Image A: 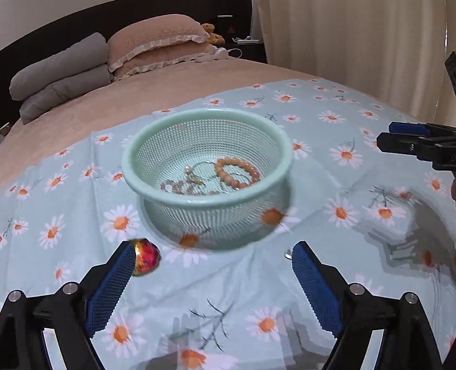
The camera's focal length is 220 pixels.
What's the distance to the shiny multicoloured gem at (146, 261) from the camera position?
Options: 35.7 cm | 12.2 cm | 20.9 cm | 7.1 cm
20.9 cm
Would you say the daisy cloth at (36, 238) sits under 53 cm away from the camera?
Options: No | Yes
Yes
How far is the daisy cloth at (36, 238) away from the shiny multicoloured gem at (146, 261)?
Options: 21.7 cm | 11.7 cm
21.7 cm
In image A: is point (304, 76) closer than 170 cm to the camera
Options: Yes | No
Yes
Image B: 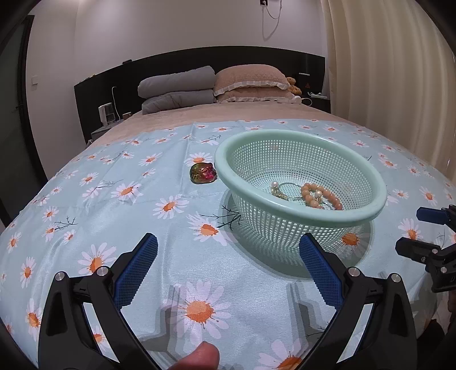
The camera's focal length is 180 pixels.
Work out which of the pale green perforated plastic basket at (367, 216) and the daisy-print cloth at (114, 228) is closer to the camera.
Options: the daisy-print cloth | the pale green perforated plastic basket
the pale green perforated plastic basket
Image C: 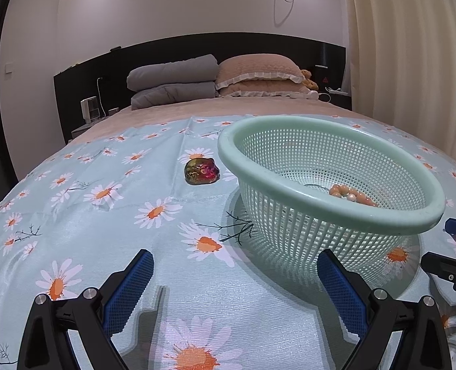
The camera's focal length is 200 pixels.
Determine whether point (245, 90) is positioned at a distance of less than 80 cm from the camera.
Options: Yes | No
No
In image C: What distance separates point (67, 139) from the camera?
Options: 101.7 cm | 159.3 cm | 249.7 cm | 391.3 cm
159.3 cm
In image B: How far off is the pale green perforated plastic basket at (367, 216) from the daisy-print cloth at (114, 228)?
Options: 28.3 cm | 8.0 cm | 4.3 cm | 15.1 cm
28.3 cm
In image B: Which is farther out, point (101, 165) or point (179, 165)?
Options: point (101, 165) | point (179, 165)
point (101, 165)
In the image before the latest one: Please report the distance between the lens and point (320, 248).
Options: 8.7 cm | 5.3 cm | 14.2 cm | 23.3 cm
8.7 cm
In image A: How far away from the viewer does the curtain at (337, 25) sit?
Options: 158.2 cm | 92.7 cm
92.7 cm
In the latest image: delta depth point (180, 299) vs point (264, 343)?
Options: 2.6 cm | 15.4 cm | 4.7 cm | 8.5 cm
2.6 cm
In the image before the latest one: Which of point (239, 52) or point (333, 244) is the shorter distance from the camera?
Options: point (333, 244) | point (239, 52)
point (333, 244)
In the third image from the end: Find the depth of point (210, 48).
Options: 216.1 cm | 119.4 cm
119.4 cm
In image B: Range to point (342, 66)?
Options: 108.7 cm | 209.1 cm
108.7 cm
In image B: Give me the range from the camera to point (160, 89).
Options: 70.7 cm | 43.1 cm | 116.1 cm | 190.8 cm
116.1 cm
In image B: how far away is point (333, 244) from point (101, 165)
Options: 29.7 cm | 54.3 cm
54.3 cm
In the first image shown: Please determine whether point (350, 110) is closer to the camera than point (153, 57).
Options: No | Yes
Yes
